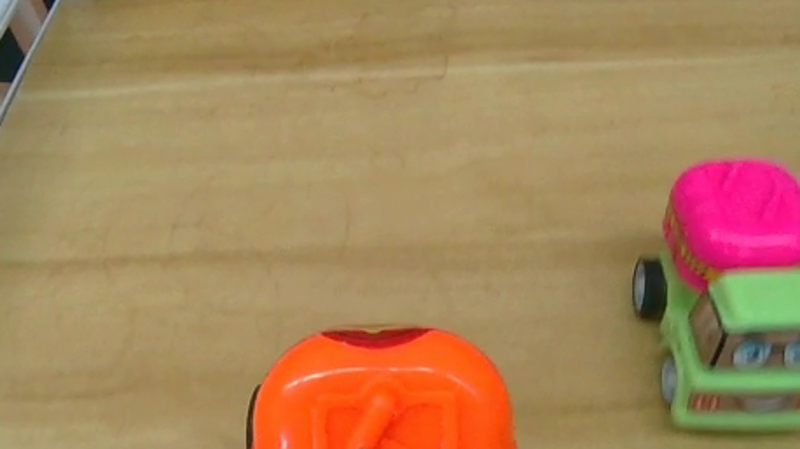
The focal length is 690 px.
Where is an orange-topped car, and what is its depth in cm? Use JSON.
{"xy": [379, 427], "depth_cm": 6.2}
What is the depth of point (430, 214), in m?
0.182
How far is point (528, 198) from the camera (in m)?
0.183
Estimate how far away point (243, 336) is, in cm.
16.4
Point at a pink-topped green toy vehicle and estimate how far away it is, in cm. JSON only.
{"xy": [734, 290], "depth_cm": 12.8}
